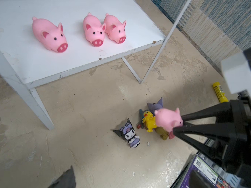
Input: How far in the gripper's pointing direction does the black-purple eared figurine at column 129, row 133 lie beyond the fingertips?
Output: 0.182 m
